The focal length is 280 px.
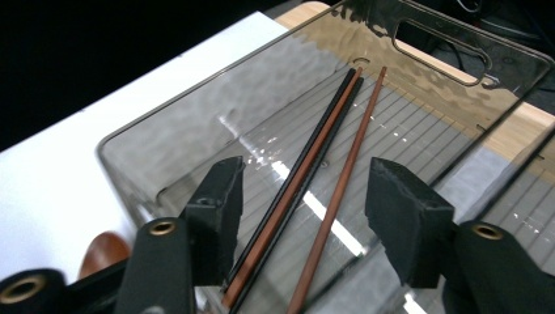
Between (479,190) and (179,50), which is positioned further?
(179,50)

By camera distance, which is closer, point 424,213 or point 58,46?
point 424,213

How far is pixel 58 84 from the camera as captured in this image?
1.082ft

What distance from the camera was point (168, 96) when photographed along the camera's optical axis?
1.016 feet

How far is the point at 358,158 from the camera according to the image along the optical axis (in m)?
0.24

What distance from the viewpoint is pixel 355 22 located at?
27.2 centimetres

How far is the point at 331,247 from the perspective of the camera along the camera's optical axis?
0.20 meters

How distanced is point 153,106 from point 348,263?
246mm

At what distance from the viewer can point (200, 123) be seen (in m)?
0.23

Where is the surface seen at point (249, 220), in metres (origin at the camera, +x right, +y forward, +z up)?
(-0.021, 0.221, -0.049)

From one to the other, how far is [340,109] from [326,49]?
6.0cm

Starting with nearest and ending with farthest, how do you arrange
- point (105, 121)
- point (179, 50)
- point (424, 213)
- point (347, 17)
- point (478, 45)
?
point (424, 213) < point (478, 45) < point (347, 17) < point (105, 121) < point (179, 50)

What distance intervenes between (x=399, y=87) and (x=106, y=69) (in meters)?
0.34

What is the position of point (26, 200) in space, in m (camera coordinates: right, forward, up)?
(-0.225, 0.254, -0.039)

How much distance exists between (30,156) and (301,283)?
0.29 metres

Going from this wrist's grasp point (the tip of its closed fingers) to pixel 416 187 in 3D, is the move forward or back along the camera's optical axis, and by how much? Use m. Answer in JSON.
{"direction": "back", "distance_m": 0.033}

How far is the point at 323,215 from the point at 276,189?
0.142 feet

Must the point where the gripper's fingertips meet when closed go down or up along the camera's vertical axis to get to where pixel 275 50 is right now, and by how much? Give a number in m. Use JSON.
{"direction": "up", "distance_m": 0.095}

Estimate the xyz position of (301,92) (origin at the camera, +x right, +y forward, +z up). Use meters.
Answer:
(0.025, 0.283, 0.065)

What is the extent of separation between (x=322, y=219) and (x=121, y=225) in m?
0.16

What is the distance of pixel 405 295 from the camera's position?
18.0 centimetres

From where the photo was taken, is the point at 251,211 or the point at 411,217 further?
the point at 251,211

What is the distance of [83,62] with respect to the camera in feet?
1.10

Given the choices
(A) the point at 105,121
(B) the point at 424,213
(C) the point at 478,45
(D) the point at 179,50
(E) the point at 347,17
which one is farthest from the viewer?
(D) the point at 179,50

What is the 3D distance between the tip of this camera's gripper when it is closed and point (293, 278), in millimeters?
110

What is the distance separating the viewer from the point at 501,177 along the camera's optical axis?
21.4 cm

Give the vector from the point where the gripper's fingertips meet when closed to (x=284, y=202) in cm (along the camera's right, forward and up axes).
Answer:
(-0.3, 10.4, -2.5)
